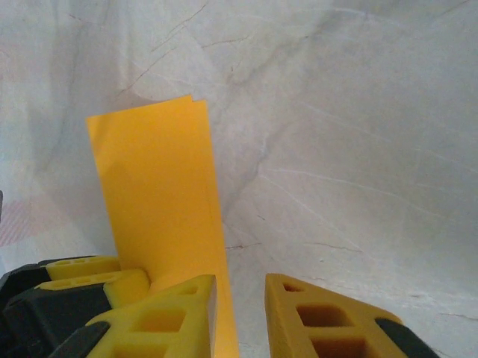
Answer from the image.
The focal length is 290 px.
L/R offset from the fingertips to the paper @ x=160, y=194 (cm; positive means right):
-4.9
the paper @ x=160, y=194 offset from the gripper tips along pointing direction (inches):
3.7
